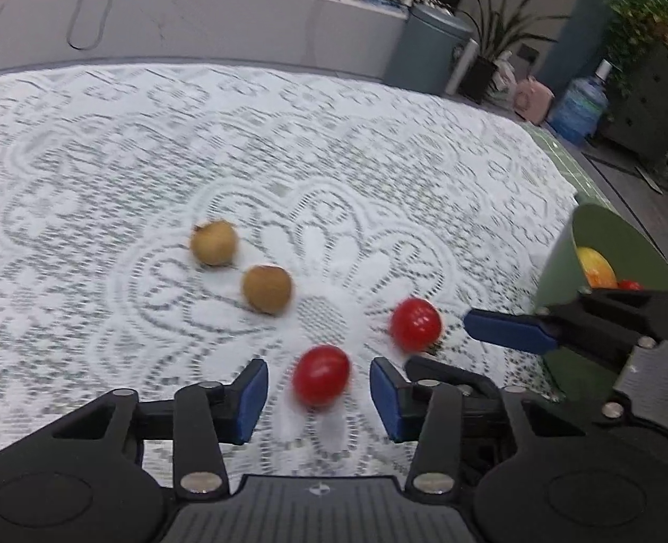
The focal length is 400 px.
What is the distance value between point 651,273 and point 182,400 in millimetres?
397

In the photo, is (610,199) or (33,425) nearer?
(33,425)

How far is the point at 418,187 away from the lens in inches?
13.67

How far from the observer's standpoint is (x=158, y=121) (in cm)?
30.4

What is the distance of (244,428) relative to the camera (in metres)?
0.102

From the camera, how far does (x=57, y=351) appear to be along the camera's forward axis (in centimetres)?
16.4

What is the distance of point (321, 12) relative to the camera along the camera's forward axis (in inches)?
48.89

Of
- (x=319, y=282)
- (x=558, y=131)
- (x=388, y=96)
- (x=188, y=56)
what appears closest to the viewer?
(x=319, y=282)

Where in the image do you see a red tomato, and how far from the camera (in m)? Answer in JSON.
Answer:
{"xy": [320, 375], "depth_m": 0.180}

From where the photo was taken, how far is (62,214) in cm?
21.5

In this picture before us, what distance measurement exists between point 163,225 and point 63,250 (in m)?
0.067

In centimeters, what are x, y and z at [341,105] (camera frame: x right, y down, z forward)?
(1.0, -18.0, 40.6)

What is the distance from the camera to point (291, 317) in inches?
8.76

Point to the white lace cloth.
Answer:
(51, 174)

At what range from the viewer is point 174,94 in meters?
0.337

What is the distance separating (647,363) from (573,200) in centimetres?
43.3

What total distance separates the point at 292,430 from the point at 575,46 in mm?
2688

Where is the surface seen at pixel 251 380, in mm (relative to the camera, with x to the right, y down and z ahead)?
(-26, 34, 119)

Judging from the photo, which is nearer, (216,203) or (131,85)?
(216,203)

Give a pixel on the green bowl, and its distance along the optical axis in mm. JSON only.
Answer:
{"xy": [561, 259], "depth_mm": 235}
